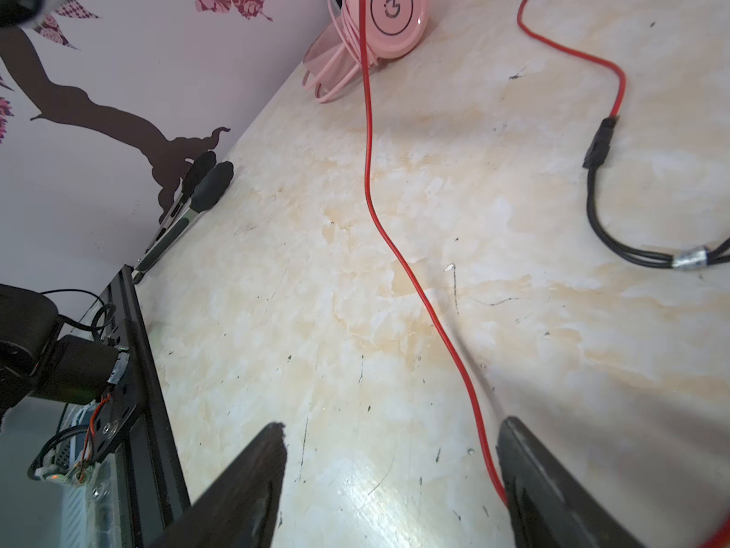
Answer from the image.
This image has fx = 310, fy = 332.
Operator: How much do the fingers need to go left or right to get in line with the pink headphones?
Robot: left by 2.5 in
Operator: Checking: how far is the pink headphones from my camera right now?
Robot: approximately 15.4 in
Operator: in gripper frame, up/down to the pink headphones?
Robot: up by 5.2 in
